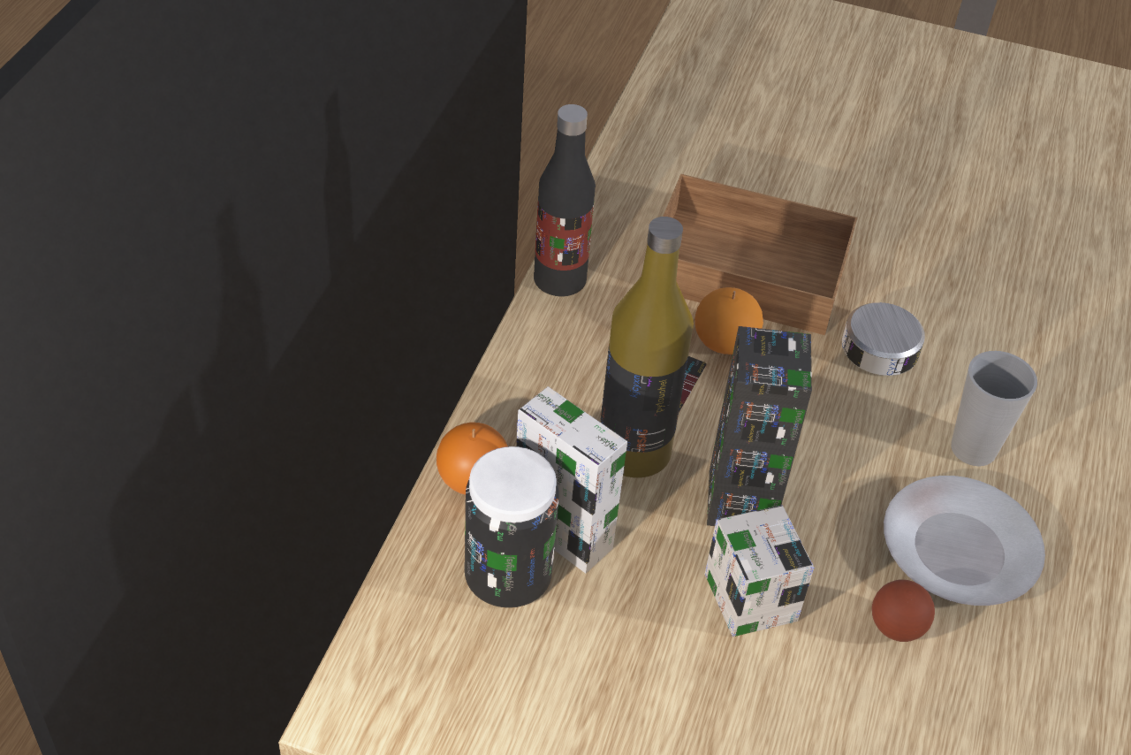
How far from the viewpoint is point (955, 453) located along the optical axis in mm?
1554

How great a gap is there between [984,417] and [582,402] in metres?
0.41

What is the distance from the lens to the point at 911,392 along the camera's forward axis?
161.3 cm

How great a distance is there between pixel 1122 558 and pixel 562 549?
0.55 m

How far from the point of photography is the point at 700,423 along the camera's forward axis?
1.57 m

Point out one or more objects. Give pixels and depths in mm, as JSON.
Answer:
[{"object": "plate", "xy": [964, 540], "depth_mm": 1477}, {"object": "ball", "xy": [903, 610], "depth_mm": 1360}]

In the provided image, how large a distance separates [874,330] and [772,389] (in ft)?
1.12

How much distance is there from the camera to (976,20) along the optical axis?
3286mm

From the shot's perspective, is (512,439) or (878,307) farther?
(878,307)

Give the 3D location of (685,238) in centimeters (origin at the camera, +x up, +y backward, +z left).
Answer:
(16.2, -175.5, -13.9)

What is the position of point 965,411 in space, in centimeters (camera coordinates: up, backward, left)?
(-3.4, -150.6, -40.0)

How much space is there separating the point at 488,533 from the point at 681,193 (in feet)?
2.00

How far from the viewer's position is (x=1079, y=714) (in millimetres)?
1356

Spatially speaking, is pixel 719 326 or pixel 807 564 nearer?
pixel 807 564

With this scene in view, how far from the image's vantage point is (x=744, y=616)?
1369mm

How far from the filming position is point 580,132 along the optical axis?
5.034 ft

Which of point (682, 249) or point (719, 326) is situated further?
point (682, 249)

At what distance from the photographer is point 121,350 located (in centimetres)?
134.5
